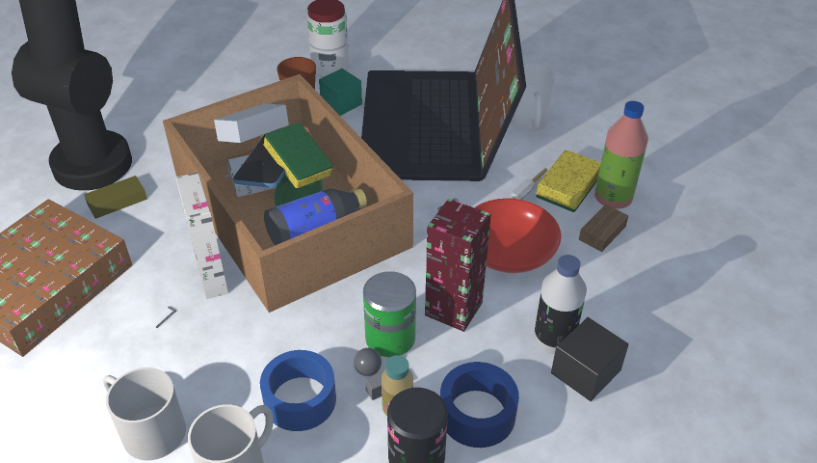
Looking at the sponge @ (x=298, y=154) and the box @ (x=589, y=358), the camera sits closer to the box.
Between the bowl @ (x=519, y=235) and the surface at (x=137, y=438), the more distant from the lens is the bowl @ (x=519, y=235).
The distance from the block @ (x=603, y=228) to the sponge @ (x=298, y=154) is 1.7 ft.
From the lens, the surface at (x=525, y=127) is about 5.2 ft away.
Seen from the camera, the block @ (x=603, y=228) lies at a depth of 4.5 ft.
